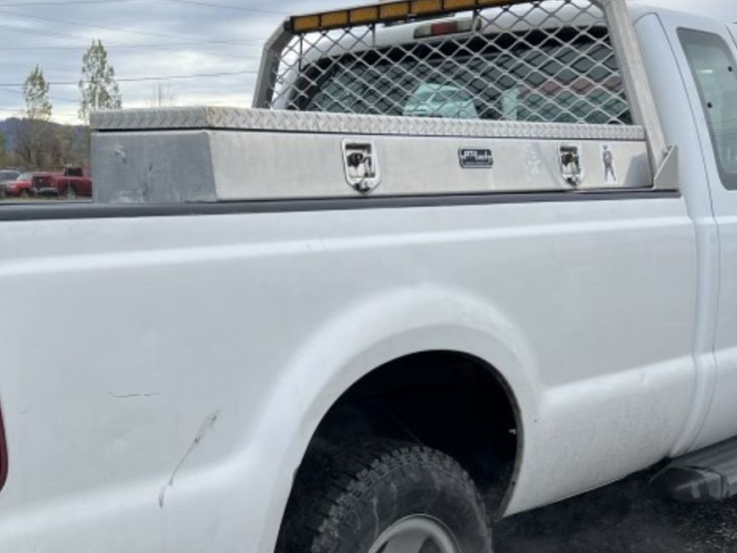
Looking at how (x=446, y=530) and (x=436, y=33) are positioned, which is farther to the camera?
(x=436, y=33)

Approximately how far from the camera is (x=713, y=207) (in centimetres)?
418

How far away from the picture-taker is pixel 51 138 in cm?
6391

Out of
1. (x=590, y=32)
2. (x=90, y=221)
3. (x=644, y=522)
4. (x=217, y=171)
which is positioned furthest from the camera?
(x=644, y=522)

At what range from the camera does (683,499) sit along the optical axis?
4137mm

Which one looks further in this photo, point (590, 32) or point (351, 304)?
point (590, 32)

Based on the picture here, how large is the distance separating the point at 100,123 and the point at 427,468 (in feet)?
3.87

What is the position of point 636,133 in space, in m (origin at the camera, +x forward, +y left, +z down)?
(4.09, -0.87, -0.46)

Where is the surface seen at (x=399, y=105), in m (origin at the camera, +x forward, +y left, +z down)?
(4.85, -0.12, -0.67)

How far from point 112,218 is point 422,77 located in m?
2.68

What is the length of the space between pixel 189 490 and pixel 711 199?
2.40 m

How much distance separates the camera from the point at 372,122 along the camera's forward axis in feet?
10.3

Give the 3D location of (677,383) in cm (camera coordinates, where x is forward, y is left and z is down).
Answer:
(396, -98, 35)

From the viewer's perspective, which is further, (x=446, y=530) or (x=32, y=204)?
(x=446, y=530)

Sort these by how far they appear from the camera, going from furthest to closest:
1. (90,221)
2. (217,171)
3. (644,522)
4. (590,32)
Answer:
(644,522), (590,32), (217,171), (90,221)

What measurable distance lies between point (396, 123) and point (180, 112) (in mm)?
666

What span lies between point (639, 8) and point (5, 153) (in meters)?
65.4

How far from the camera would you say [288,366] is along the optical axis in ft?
8.71

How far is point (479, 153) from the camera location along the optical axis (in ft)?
11.3

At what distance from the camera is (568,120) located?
173 inches

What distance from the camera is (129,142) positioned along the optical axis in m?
2.86

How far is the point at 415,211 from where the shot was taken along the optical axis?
119 inches

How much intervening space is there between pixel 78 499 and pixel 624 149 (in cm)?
237
